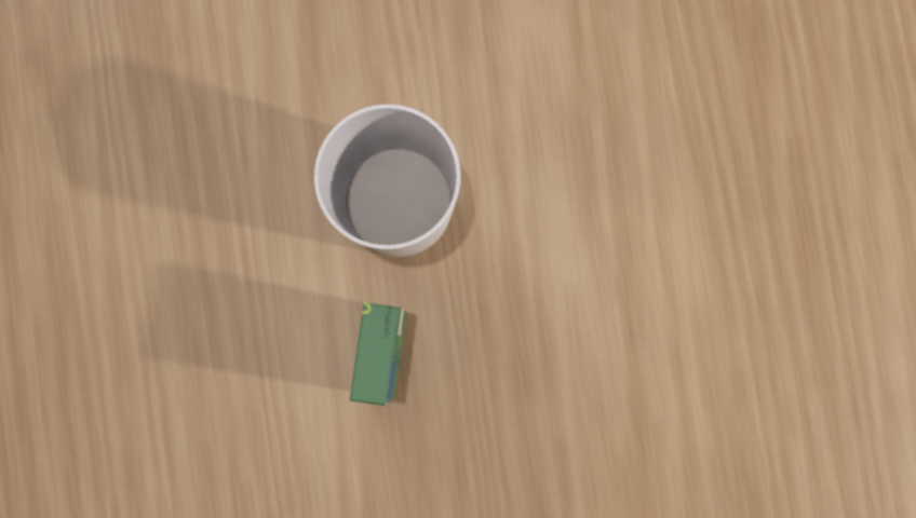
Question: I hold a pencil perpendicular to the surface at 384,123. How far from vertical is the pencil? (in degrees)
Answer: 87

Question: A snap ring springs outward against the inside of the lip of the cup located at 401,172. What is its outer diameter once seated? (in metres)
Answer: 0.05

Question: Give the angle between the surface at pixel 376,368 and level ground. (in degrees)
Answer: 0

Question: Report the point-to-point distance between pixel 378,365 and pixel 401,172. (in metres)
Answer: 0.09

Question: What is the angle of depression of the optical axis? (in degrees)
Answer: 85

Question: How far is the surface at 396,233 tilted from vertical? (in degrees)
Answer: 90

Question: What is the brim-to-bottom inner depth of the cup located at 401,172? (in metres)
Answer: 0.06

